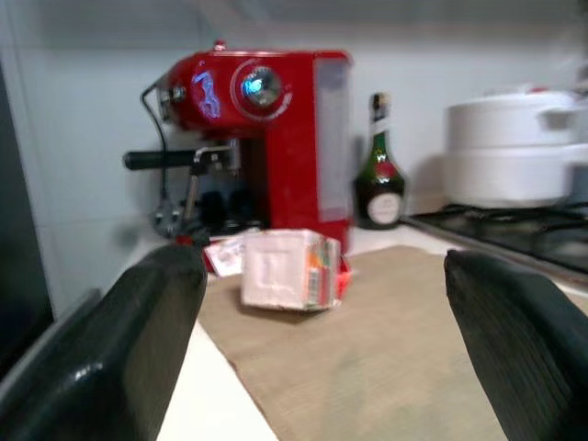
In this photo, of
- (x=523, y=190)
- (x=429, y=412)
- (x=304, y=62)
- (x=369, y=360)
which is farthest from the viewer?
(x=523, y=190)

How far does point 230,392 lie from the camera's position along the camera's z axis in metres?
0.240

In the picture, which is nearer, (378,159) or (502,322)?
(502,322)

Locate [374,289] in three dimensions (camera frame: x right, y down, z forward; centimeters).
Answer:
(8.5, 7.1, 39.4)

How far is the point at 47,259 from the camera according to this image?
2.083ft

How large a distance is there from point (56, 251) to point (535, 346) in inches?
28.48

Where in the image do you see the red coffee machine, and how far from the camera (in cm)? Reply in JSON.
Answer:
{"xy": [265, 137], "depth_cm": 48.4}

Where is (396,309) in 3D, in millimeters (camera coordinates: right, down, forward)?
(95, 80, 346)

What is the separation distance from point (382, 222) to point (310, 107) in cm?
27.3

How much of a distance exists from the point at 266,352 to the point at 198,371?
5.1 centimetres

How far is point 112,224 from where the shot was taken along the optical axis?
0.651 m

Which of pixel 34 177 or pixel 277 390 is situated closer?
pixel 277 390

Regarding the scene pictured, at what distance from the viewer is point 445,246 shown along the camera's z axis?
1.832 ft

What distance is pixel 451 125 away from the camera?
2.055 feet

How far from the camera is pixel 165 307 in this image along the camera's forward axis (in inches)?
2.84

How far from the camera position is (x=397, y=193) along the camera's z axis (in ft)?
2.163

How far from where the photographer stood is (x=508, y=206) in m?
0.579

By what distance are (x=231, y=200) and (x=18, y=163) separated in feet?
1.020
